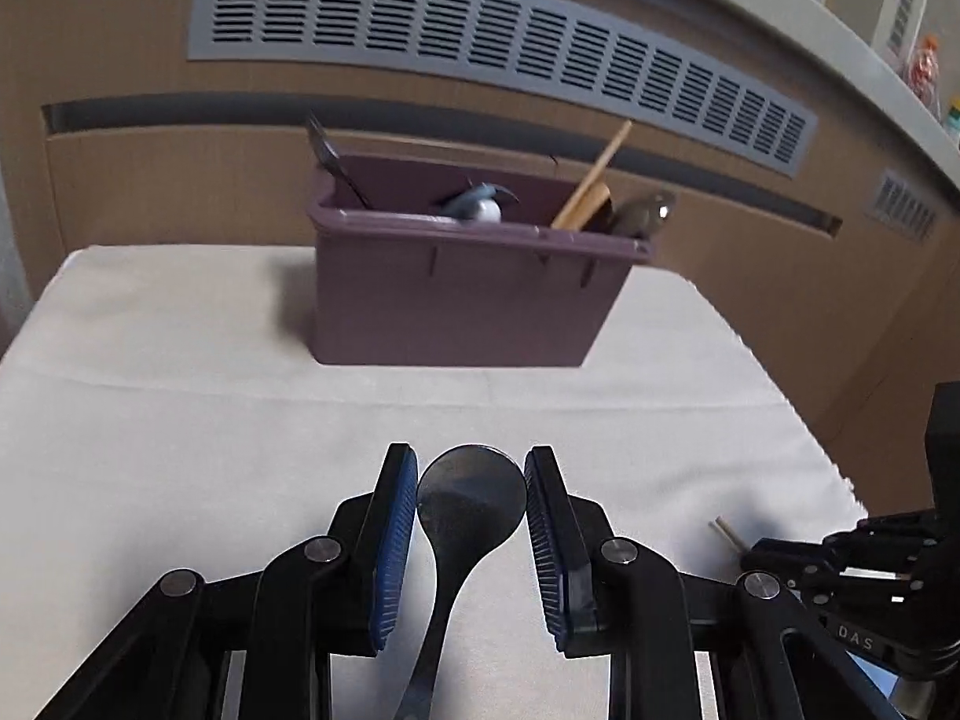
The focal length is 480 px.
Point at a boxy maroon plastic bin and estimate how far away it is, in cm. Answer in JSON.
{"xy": [411, 285], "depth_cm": 25.0}
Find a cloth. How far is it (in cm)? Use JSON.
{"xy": [158, 424], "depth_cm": 21.2}
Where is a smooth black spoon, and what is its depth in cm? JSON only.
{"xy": [472, 494], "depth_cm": 11.8}
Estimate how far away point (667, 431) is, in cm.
29.6
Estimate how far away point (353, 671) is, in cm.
15.2
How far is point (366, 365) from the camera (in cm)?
28.5
